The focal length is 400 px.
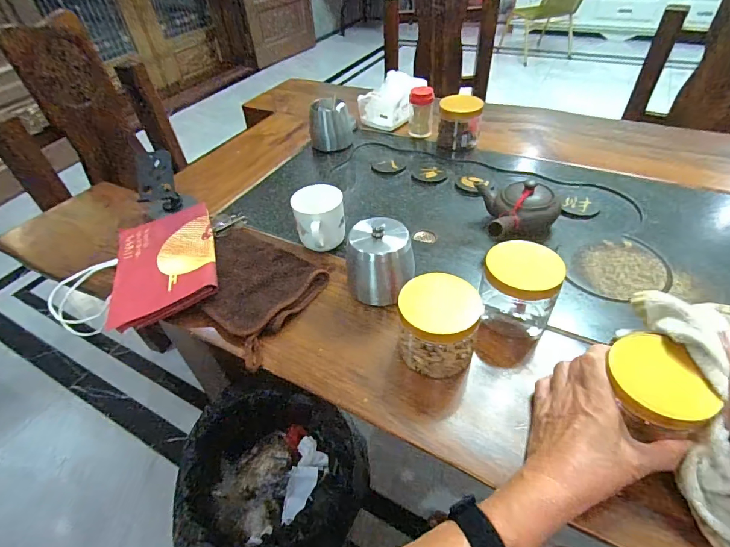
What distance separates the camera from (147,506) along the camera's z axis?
942mm

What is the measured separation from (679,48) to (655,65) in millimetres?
61

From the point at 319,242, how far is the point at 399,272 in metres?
0.129

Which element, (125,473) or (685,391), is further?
(125,473)

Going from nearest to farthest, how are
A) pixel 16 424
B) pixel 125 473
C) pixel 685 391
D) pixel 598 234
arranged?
1. pixel 685 391
2. pixel 598 234
3. pixel 125 473
4. pixel 16 424

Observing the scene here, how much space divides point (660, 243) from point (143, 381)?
1390 millimetres

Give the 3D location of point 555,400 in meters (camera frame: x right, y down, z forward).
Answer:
(0.176, 0.117, 0.370)

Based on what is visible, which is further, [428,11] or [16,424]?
[428,11]

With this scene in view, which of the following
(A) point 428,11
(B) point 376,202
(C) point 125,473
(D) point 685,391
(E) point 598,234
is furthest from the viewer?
(A) point 428,11

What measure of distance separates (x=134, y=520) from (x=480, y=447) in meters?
0.933

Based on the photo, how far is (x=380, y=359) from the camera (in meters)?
0.457

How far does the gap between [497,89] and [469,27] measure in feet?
4.177

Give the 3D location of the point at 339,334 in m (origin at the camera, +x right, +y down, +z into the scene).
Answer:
(-0.032, 0.075, 0.492)

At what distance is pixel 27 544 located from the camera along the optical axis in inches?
36.80

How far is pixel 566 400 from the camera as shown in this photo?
359 mm

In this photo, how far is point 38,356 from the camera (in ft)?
4.311

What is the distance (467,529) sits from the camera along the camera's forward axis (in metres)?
0.290

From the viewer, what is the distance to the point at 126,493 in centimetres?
97.9

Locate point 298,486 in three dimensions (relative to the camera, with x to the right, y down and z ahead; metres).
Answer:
(-0.132, 0.420, 0.789)

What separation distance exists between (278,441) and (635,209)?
2.561ft

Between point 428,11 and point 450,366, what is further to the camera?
point 428,11

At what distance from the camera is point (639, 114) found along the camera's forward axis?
1268 millimetres

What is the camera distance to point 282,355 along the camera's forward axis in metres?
0.464
